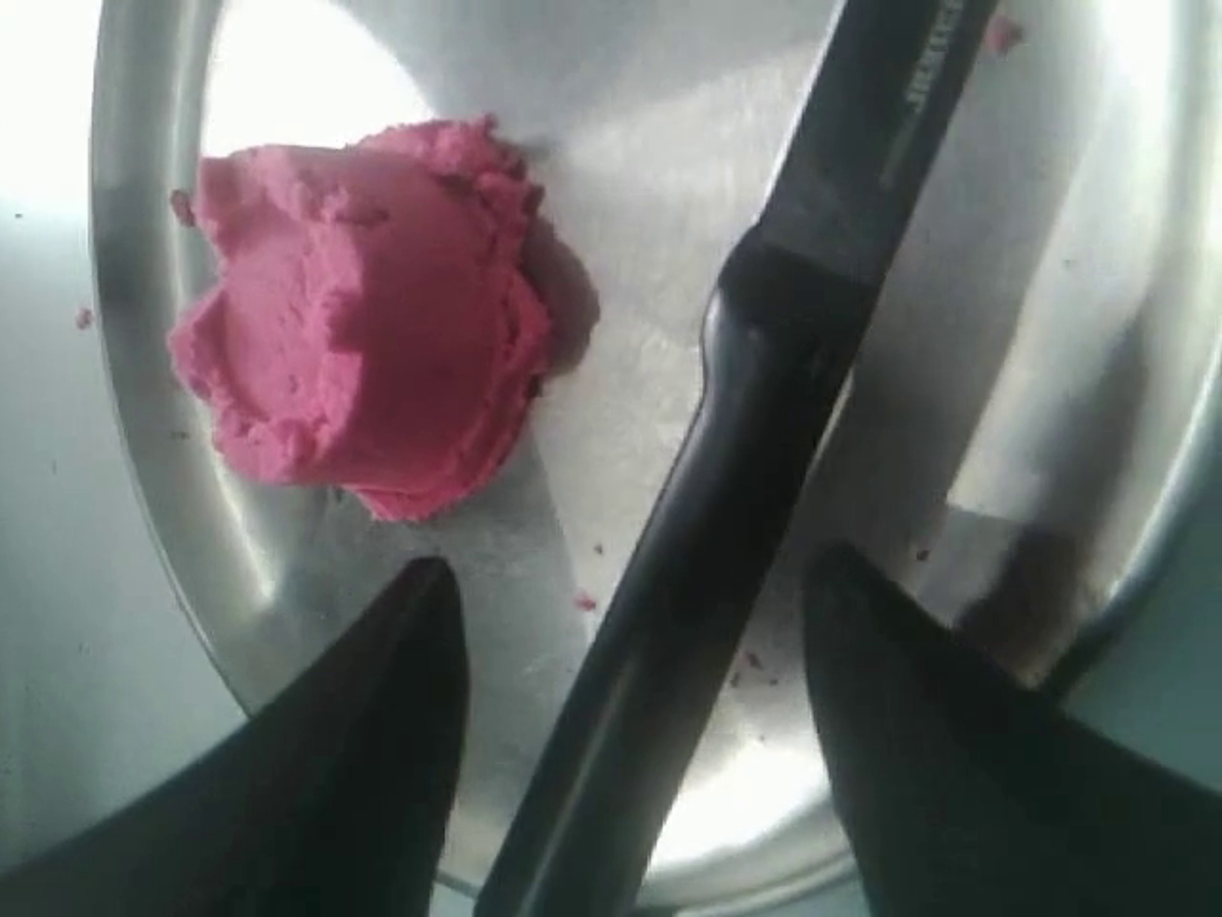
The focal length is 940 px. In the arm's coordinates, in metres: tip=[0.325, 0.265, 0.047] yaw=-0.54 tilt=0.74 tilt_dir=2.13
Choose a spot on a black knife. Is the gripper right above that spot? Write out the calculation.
Black knife: at (799, 285)
Where the gripper would land: (623, 655)
Error right in the picture ≈ 0.019 m
Error up in the picture ≈ 0.049 m
Picture right, in the arm's axes = (cos(yaw), sin(yaw)) = (cos(-0.54), sin(-0.54)) = (0.858, -0.514)
Picture up, in the arm's axes = (-sin(yaw), cos(yaw)) = (0.514, 0.858)
Move = error right × picture right + error up × picture up = 0.019 × (0.858, -0.514) + 0.049 × (0.514, 0.858) = (0.041, 0.032) m
Goal = tip + move = (0.325, 0.265) + (0.041, 0.032) = (0.366, 0.297) m
Distance to move = √(0.041² + 0.032²) = 0.052 m
Lined up (within 0.02 m)? 0.052 ≥ 0.02, so no
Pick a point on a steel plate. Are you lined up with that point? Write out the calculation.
Steel plate: at (1012, 449)
Where the gripper would land: (623, 655)
Error right in the picture ≈ 0.039 m
Error up in the picture ≈ 0.028 m
Picture right, in the arm's axes = (cos(yaw), sin(yaw)) = (cos(-0.54), sin(-0.54)) = (0.858, -0.514)
Picture up, in the arm's axes = (-sin(yaw), cos(yaw)) = (0.514, 0.858)
Move = error right × picture right + error up × picture up = 0.039 × (0.858, -0.514) + 0.028 × (0.514, 0.858) = (0.048, 0.004) m
Goal = tip + move = (0.325, 0.265) + (0.048, 0.004) = (0.373, 0.269) m
Distance to move = √(0.048² + 0.004²) = 0.048 m
Lined up (within 0.02 m)? 0.048 ≥ 0.02, so no
